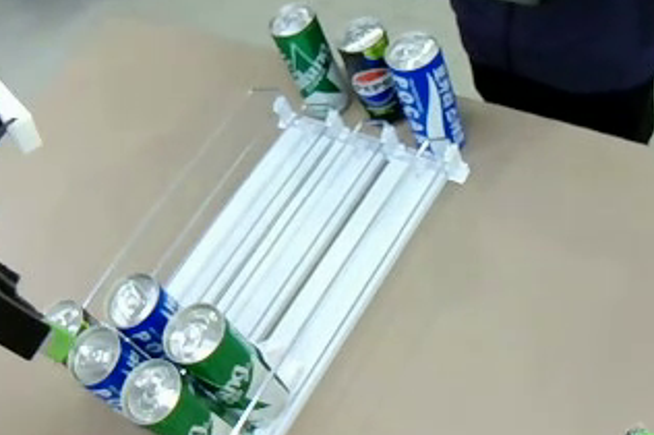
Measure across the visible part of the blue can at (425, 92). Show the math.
True span ~ 4.7 cm
Edge pixels: (402, 101), (449, 84)
Span in pixels = sqrt((449 - 402)**2 + (101 - 84)**2) = 50 px
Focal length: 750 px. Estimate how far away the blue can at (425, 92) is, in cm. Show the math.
Depth = focal length * true span / span in pixels = 750 * 4.7 / 50 = 70.5 cm
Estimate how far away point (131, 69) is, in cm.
109.2
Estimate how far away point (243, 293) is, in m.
0.777
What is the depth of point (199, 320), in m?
0.580
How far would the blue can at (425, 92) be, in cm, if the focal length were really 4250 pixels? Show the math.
Depth = focal length * true span / span in pixels = 4250 * 4.7 / 50 = 399.5 cm
